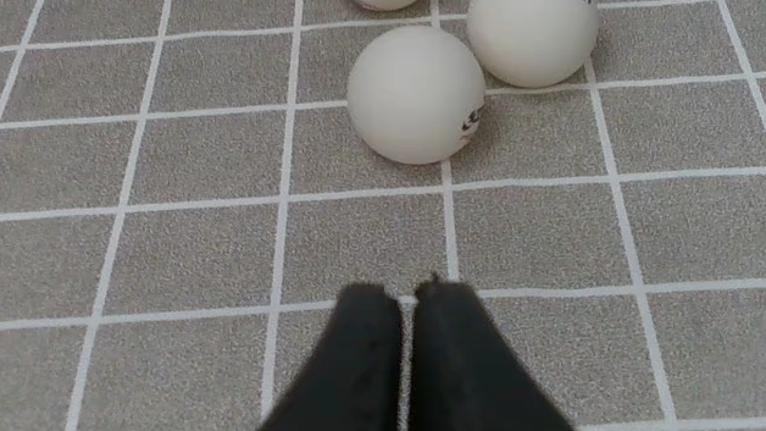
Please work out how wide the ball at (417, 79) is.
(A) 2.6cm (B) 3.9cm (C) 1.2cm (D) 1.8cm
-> B
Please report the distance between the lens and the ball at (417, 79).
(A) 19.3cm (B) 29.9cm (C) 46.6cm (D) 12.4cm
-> B
